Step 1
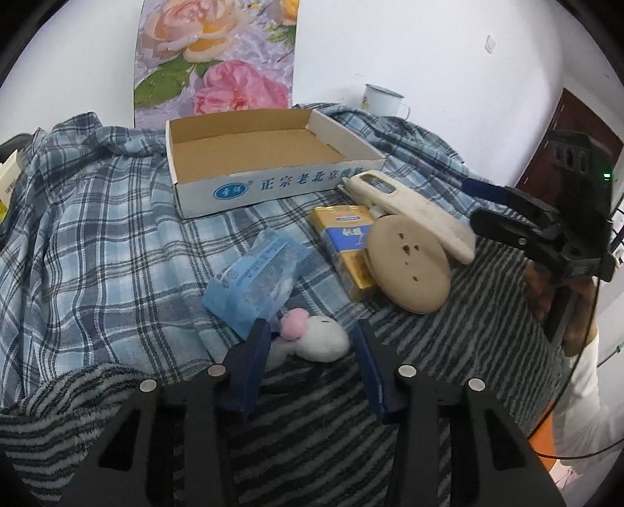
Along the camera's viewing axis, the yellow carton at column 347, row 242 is 18.5cm out.
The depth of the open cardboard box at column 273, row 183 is 21.2cm.
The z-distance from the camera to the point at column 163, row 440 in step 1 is 4.7cm.
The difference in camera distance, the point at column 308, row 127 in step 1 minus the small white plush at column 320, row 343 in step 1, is 25.3cm.
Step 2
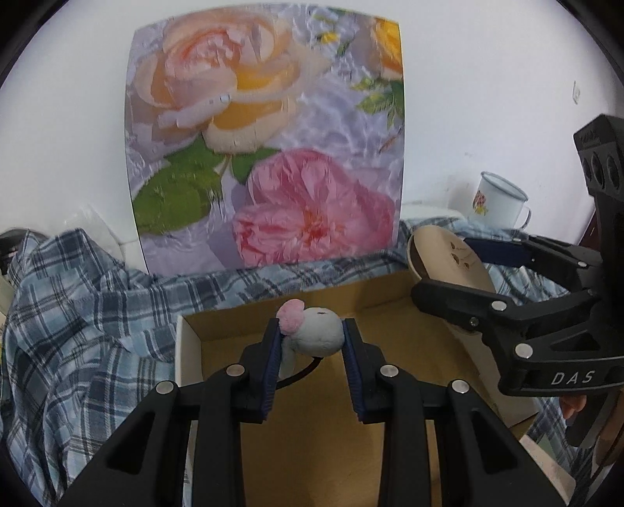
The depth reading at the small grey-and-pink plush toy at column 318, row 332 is 10.4cm.
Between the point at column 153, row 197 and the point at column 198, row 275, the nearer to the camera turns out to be the point at column 153, row 197.
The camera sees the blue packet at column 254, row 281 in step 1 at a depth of 13.1cm.
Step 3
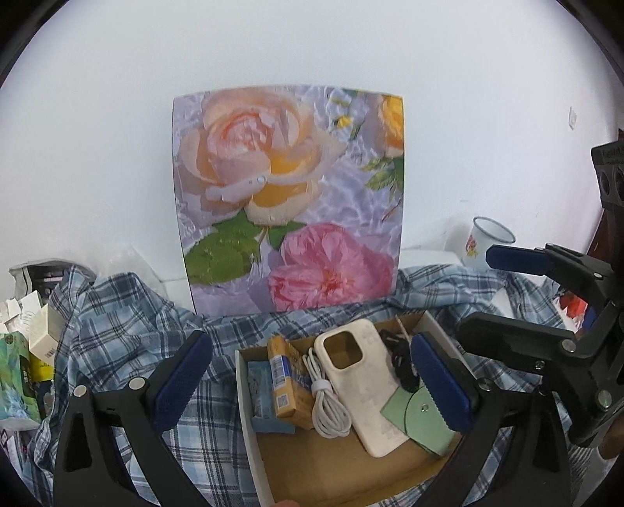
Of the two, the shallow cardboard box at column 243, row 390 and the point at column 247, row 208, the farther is the point at column 247, row 208.
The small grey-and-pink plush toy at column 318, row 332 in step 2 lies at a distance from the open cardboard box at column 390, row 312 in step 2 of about 13.4cm.
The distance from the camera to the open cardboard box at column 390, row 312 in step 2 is 21.7cm.
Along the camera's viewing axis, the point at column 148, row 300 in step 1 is 14.1cm out.
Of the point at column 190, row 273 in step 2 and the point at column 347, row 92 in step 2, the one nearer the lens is the point at column 347, row 92 in step 2.
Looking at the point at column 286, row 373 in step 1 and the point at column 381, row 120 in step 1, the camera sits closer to the point at column 286, row 373 in step 1.
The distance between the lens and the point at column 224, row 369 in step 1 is 7.4cm.
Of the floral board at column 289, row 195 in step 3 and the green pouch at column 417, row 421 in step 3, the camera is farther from the floral board.
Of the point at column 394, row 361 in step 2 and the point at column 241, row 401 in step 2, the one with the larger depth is the point at column 394, row 361 in step 2.
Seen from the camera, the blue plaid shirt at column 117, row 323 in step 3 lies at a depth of 22.4cm.
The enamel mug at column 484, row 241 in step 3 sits 37.9cm from the camera.
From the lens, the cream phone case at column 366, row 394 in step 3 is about 20.4cm away.
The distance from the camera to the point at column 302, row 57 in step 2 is 16.7cm.
